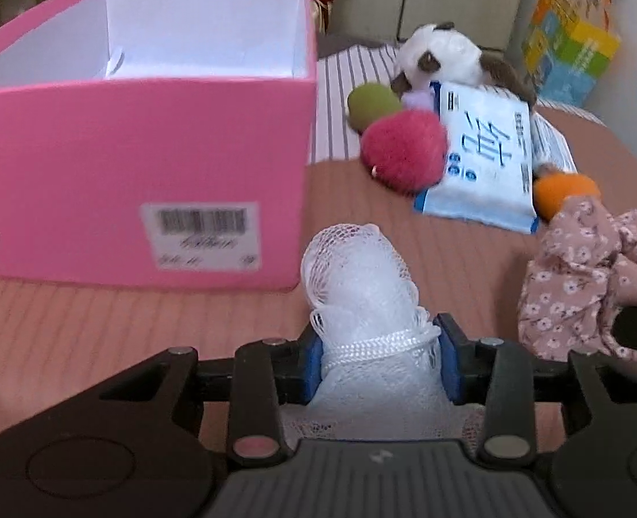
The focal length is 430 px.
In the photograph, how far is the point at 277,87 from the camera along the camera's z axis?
134 millimetres

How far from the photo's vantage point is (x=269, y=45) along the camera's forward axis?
37.3 centimetres

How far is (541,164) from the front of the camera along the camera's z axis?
0.274m

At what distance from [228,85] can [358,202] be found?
0.486ft

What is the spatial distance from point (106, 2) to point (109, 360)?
34.6 cm

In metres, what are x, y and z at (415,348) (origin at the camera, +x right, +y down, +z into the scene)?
(0.028, 0.027, 0.123)

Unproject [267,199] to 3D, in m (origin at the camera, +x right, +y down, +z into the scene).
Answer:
(-0.020, -0.023, 0.168)

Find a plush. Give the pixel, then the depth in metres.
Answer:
[449,55], 0.308 metres

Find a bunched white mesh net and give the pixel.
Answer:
(369, 282)

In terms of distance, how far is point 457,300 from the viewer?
0.708 ft

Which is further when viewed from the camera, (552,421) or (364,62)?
(364,62)

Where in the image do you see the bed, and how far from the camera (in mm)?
(87, 328), 183 mm

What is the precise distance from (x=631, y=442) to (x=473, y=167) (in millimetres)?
234

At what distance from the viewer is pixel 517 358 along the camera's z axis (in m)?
0.093

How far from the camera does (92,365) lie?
17.1cm

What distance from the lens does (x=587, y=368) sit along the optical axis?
0.079 m

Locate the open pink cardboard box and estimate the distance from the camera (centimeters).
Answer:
[145,167], 15.2 centimeters

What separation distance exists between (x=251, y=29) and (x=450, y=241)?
0.903ft

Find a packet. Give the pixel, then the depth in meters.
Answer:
(483, 156), 0.266 meters

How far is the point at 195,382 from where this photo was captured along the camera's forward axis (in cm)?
9.3

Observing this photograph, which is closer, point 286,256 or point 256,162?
point 256,162

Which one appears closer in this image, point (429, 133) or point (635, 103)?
point (429, 133)
